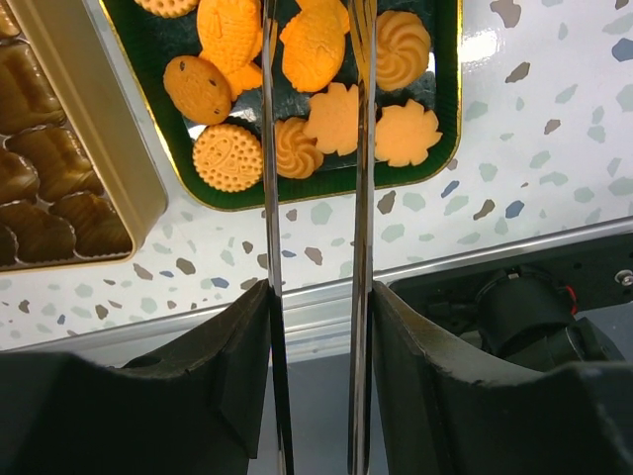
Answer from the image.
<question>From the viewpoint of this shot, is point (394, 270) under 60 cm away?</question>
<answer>yep</answer>
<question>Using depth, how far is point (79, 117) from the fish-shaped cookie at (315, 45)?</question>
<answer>13.2 cm</answer>
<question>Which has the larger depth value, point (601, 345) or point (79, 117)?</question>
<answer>point (601, 345)</answer>
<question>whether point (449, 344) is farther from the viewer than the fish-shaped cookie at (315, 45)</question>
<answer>nope</answer>
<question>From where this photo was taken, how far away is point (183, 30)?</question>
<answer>22.1 cm</answer>
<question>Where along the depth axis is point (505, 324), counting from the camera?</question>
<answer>28.1 cm</answer>
